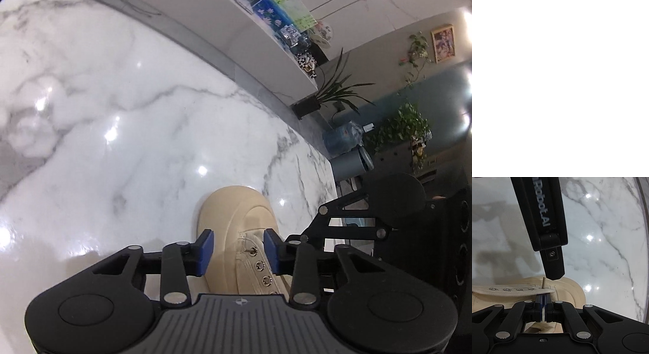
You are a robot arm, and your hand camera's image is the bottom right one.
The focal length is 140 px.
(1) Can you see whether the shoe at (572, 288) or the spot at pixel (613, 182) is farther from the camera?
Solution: The farther one is the spot at pixel (613, 182).
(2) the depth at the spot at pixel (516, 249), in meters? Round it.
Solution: The camera is 0.22 meters from the spot at pixel (516, 249).
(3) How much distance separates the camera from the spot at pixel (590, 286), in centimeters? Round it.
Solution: The depth is 27 centimeters.
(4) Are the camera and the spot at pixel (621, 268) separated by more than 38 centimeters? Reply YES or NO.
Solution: NO
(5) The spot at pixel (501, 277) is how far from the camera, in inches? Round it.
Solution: It's 8 inches away.
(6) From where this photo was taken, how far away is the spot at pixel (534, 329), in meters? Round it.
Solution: 0.15 meters from the camera.
